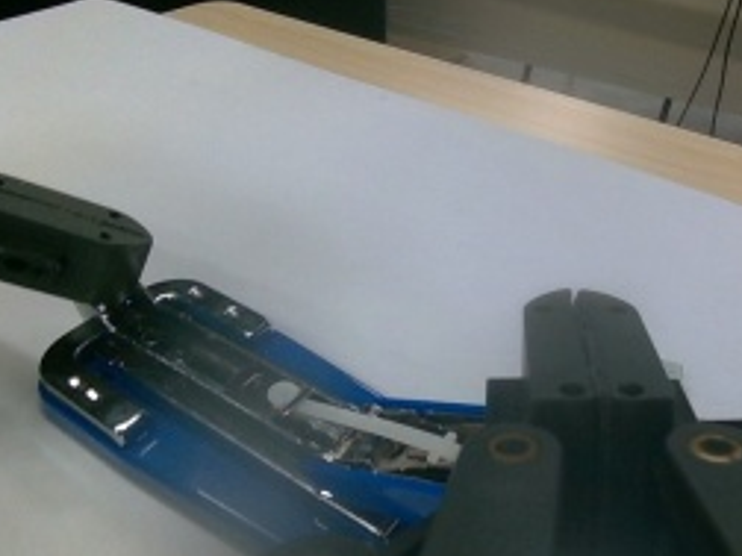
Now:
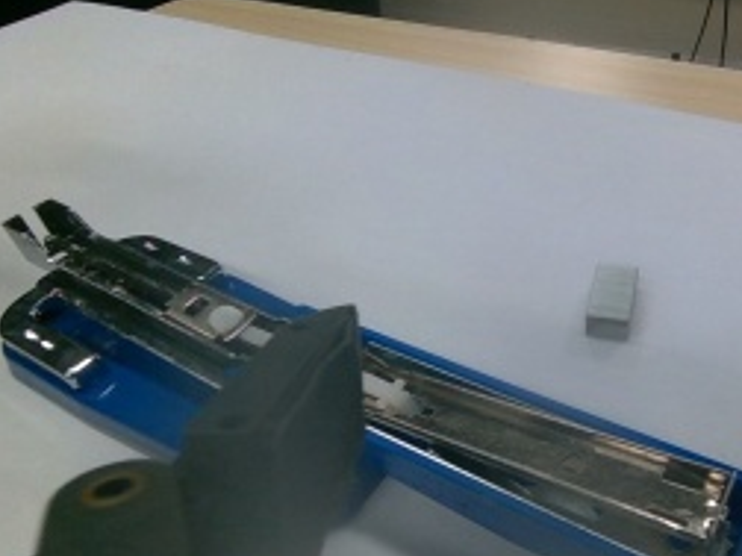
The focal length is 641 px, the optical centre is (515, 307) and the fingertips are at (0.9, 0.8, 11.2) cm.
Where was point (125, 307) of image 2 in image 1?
[185, 380]
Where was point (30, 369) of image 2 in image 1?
[69, 415]
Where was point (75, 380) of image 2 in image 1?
[121, 438]
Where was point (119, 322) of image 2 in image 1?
[177, 394]
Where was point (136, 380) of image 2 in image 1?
[183, 439]
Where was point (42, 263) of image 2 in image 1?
[93, 312]
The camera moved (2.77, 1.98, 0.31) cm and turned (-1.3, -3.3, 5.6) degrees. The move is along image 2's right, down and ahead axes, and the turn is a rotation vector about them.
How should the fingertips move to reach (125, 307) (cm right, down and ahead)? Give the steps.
In image 1: (185, 380)
Lens distortion: small
With the camera's turn undone = (185, 380) rotated by (1.3, 3.3, -5.6) degrees = (239, 393)
Disparity in x = 239 - 125 = 114 px
Pixels from centre = 239 - 515 = -276 px
Depth = (focal length * move right - pixels from centre * move ahead) / disparity = (641 * 2.77 - (-276) * 0.31) / 114 = (1775.57 - (-85.56)) / 114 = 1861.13 / 114 = 16.3 cm
Right of the camera = (x - centre x) * depth / focal length = (125 - 515) * 16.3 / 641 = -9.9 cm
Down from the camera = (y - centre y) * depth / focal length = (307 - 307) * 16.3 / 641 = 0.0 cm
From the fingertips = (right, down, depth) - fingertips = (-9.9, 0.0, 16.3) - (0.9, 0.8, 11.2) = (-10.8, -0.8, 5.1) cm
If I closed now, would that point be between the fingertips? no
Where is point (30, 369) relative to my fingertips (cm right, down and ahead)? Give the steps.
In image 1: (69, 415)
Lens distortion: small
With the camera's turn undone = (69, 415) rotated by (1.3, 3.3, -5.6) degrees = (135, 436)
Disparity in x = 135 - 30 = 105 px
Pixels from centre = 135 - 515 = -380 px
Depth = (focal length * move right - pixels from centre * move ahead) / disparity = (641 * 2.77 - (-380) * 0.31) / 105 = (1775.57 - (-117.8)) / 105 = 1893.37 / 105 = 18.0 cm
Right of the camera ~ -13.8 cm
Down from the camera ~ 1.8 cm
From the fingertips = (right, down, depth) - fingertips = (-13.8, 1.8, 18.0) - (0.9, 0.8, 11.2) = (-14.7, 1.0, 6.8) cm
If I closed now, would that point be between the fingertips? no
